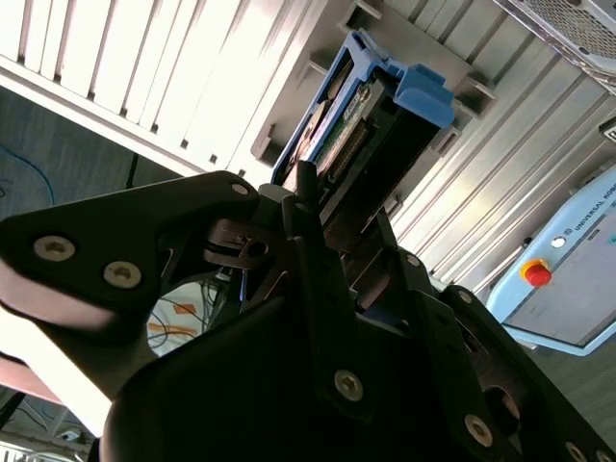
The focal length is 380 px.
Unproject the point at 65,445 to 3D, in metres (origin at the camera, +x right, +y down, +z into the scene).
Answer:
(-0.593, 0.533, 0.929)

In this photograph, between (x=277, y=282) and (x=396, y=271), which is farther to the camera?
(x=396, y=271)

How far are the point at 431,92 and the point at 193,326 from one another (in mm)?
1670

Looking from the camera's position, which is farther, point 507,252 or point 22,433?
point 22,433

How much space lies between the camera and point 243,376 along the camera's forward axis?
0.067 metres

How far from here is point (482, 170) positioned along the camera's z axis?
18.94 inches

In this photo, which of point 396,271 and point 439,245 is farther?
point 439,245

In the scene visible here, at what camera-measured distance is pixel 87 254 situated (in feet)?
0.229

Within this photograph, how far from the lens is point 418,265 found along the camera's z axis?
0.126 metres

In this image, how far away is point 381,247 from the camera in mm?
132

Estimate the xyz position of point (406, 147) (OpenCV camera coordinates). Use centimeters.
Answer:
(3.3, -2.7, 12.4)

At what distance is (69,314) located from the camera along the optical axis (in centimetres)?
6.5

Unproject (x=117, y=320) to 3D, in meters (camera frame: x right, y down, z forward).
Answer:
(-0.033, 0.016, 0.065)

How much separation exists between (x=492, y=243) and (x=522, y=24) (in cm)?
28.1

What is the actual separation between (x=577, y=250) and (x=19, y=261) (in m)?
0.601

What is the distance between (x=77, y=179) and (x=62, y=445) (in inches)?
36.78

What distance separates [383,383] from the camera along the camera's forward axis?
77mm

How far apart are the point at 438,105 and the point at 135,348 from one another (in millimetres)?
101

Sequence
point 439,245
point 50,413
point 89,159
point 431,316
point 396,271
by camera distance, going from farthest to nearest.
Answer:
point 50,413, point 89,159, point 439,245, point 396,271, point 431,316

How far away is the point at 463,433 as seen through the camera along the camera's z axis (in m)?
0.068

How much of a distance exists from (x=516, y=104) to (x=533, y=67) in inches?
1.59

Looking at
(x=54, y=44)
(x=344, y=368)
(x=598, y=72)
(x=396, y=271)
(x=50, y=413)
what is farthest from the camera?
(x=50, y=413)

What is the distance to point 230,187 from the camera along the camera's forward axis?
108mm
